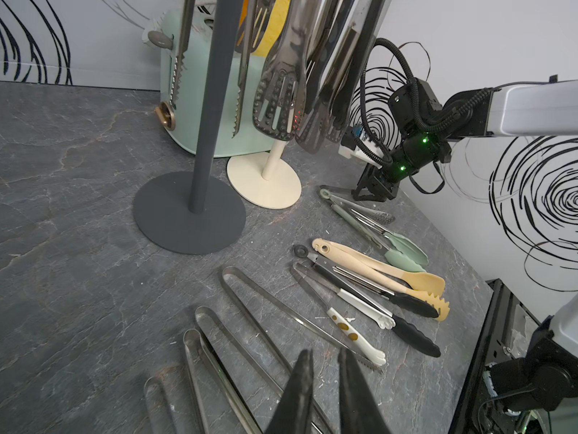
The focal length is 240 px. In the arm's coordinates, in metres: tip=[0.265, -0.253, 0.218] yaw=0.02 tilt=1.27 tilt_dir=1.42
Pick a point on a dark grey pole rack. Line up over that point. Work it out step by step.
Dark grey pole rack: pixel (206, 113)
Going straight down, the gripper lands at: (220, 421)
Offset right in the picture ≈ -0.103 m
Offset up in the picture ≈ 0.214 m
Picture right, in the arm's axes = (cos(yaw), sin(yaw)) = (cos(0.02), sin(0.02)) = (1.000, 0.020)
Picture up, in the arm's axes = (-sin(yaw), cos(yaw)) = (-0.020, 1.000)
Move = offset right * picture right + offset up * picture up = -0.103 * (1.000, 0.020) + 0.214 * (-0.020, 1.000) = (-0.107, 0.212) m
Target = tip + move = (0.265, -0.253) + (-0.107, 0.212) = (0.158, -0.041) m
Distance to move = sqrt((-0.107)^2 + 0.212^2) = 0.237 m
Lined up already (within 0.02 m)? 0.237 >= 0.02, so no
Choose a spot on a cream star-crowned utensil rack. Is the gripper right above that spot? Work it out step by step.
Cream star-crowned utensil rack: pixel (257, 183)
Going straight down, the gripper lands at: (220, 421)
Offset right in the picture ≈ -0.026 m (measured parallel to the ground, though from here the point appears right of the landing spot)
Offset up in the picture ≈ 0.313 m
Picture right, in the arm's axes = (cos(yaw), sin(yaw)) = (cos(0.02), sin(0.02)) = (1.000, 0.020)
Picture up, in the arm's axes = (-sin(yaw), cos(yaw)) = (-0.020, 1.000)
Move = offset right * picture right + offset up * picture up = -0.026 * (1.000, 0.020) + 0.313 * (-0.020, 1.000) = (-0.032, 0.312) m
Target = tip + move = (0.265, -0.253) + (-0.032, 0.312) = (0.233, 0.059) m
Distance to move = sqrt((-0.032)^2 + 0.312^2) = 0.314 m
Lined up (within 0.02 m)? 0.314 >= 0.02, so no
